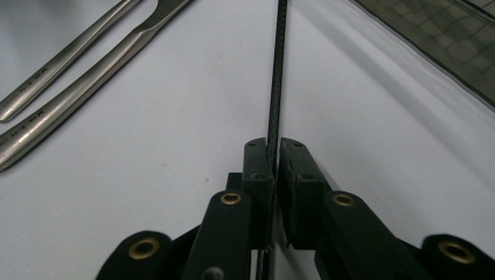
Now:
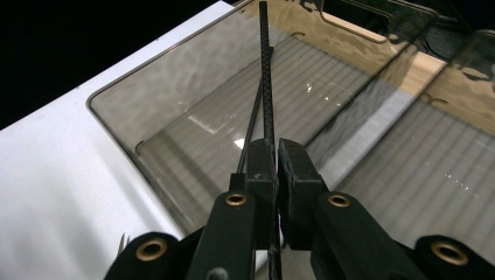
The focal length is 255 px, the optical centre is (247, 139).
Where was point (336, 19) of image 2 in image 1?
out of view
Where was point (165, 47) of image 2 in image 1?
out of view
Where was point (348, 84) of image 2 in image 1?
out of view
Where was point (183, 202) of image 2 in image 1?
out of view
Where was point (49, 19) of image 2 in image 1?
out of view
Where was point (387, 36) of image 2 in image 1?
out of view
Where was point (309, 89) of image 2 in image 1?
out of view
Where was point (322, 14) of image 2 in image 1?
out of view
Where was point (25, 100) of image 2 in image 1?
out of view
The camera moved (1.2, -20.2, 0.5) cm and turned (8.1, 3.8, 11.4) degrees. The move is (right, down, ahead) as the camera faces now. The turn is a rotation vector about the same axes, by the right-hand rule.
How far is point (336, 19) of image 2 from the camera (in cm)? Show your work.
Match in image 1: out of view, so can't triangulate
Estimated depth ≈ 28.7 cm
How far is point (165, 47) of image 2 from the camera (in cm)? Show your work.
Match in image 1: out of view, so can't triangulate
Estimated depth ≈ 35.5 cm
